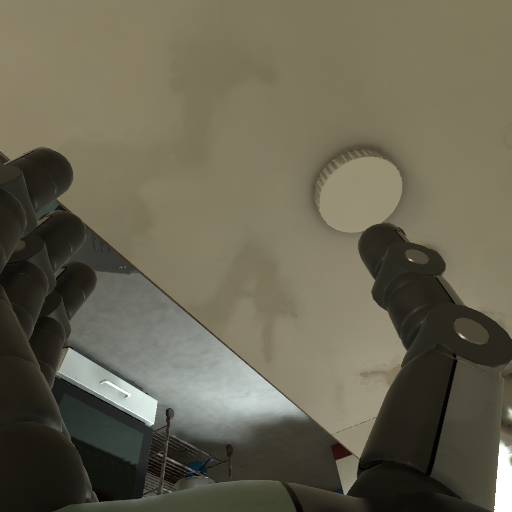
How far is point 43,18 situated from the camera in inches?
9.83

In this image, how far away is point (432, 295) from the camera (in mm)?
101

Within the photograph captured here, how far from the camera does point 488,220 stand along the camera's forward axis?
0.389 metres

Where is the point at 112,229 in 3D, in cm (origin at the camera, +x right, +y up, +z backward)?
(-14.9, 2.8, -35.6)

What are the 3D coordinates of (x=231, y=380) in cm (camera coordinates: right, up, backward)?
(-13.9, -70.8, -194.8)

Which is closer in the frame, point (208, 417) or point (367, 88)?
point (367, 88)

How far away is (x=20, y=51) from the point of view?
26.0 centimetres

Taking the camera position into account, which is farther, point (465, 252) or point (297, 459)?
point (297, 459)

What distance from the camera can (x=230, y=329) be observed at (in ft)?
1.508

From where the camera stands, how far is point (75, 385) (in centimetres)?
169.1

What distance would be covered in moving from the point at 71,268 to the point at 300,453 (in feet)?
9.372

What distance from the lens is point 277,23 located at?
263 mm

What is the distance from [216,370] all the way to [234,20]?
1824 millimetres

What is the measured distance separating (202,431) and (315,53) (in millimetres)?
2405

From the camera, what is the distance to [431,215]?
379 mm

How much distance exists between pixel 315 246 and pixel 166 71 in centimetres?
22.7

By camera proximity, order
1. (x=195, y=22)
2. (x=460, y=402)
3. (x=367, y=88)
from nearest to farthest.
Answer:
1. (x=460, y=402)
2. (x=195, y=22)
3. (x=367, y=88)

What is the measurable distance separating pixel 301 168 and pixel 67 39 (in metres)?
0.216

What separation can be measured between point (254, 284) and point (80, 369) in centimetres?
151.7

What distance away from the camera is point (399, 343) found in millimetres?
508

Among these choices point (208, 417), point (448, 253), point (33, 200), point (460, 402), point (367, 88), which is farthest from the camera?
point (208, 417)

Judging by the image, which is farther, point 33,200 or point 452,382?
point 33,200

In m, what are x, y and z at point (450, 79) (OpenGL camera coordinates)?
(0.169, 0.153, -0.297)
